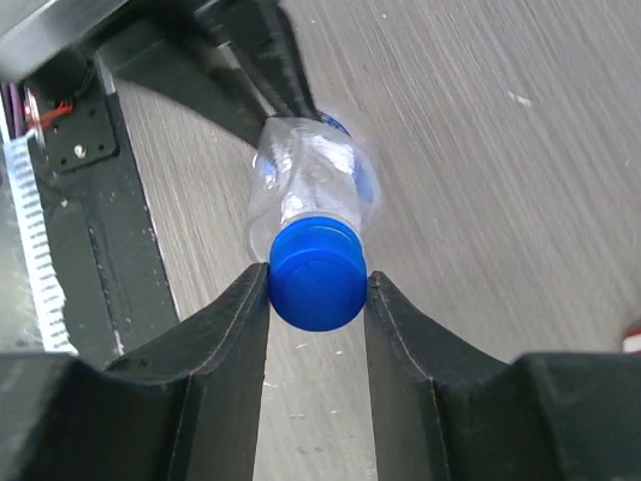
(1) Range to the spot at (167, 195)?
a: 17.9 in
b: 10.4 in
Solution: a
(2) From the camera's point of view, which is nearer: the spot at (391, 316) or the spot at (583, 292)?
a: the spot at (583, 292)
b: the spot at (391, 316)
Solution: b
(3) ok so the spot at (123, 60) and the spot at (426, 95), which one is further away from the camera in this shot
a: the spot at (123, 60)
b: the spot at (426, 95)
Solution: b
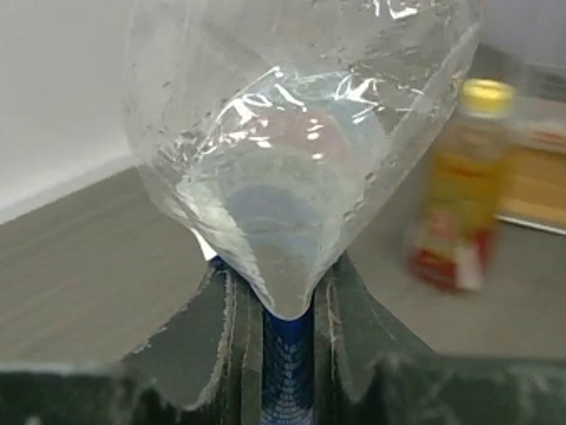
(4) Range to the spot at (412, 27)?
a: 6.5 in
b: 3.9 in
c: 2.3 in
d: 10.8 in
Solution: b
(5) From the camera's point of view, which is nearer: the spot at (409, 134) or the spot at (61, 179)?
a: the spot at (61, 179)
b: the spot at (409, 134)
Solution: b
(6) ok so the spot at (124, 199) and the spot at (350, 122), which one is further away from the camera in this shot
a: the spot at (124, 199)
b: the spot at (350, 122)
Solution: a
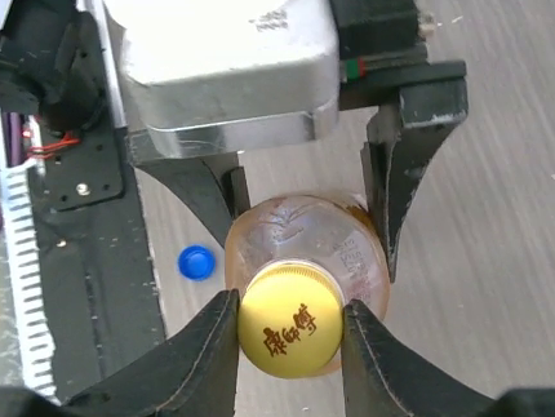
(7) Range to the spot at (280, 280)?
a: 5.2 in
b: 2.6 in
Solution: a
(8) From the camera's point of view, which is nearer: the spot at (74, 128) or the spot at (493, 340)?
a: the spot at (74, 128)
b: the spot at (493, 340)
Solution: b
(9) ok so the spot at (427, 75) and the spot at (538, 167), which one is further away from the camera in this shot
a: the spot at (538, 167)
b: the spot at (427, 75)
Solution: a
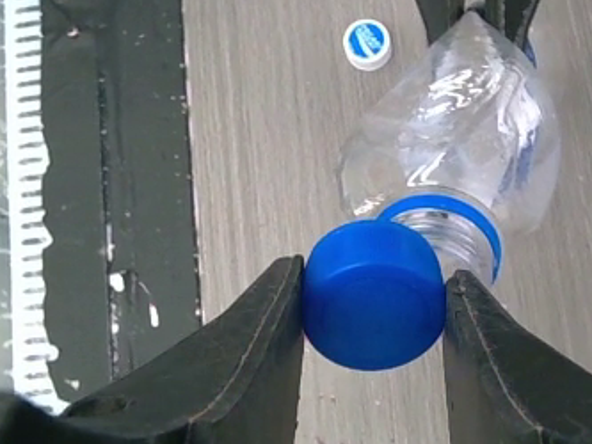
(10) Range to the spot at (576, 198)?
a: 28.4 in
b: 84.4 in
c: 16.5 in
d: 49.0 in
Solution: c
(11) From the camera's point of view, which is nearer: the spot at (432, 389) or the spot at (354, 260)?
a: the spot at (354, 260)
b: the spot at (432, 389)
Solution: a
